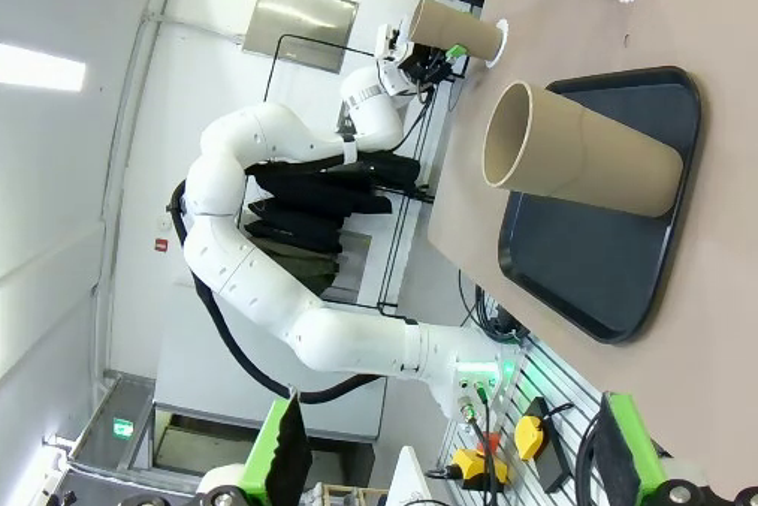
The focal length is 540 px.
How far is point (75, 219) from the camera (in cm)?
328.6
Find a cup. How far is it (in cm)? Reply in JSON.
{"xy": [549, 145], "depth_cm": 38.1}
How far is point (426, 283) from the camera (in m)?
4.024
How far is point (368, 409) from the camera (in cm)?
455.0
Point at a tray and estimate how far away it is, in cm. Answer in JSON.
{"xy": [592, 262], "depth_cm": 54.9}
